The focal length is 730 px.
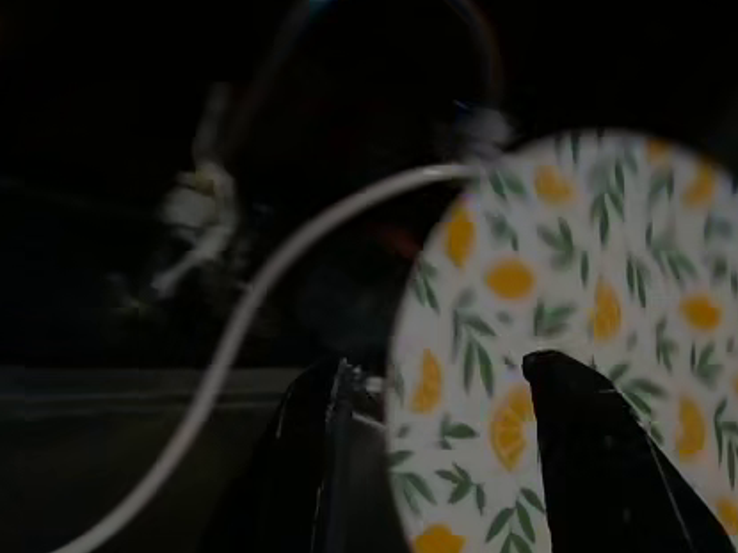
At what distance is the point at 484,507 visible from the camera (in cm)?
20.9

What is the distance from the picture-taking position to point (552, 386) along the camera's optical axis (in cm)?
9.7

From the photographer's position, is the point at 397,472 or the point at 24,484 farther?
the point at 24,484

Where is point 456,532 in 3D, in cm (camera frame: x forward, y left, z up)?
(20.4, -2.5, -7.3)

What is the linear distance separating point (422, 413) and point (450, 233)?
5.7 centimetres

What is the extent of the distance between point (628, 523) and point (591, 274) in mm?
187

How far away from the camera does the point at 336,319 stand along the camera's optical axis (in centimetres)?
64.5

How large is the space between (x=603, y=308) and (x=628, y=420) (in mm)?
171

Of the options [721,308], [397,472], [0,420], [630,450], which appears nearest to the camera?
[630,450]

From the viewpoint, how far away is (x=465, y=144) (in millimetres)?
500

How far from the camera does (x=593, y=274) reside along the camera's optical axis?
0.825 ft

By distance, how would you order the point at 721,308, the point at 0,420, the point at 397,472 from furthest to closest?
the point at 0,420 → the point at 721,308 → the point at 397,472

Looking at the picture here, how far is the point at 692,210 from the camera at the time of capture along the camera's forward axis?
10.62 inches

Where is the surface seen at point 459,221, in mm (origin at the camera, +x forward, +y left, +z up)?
(230, -29, 18)

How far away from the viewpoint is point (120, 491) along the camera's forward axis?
0.478m

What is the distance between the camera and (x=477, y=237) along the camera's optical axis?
9.12 inches

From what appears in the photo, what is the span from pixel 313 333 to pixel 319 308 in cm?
2.3

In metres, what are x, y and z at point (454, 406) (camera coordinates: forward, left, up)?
(0.215, -0.025, -0.039)

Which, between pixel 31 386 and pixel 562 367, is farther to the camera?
pixel 31 386

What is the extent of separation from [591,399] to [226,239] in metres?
0.389

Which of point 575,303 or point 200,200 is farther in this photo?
point 200,200

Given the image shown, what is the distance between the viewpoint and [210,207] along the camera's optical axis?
1.520ft

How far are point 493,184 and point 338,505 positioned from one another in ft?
0.573
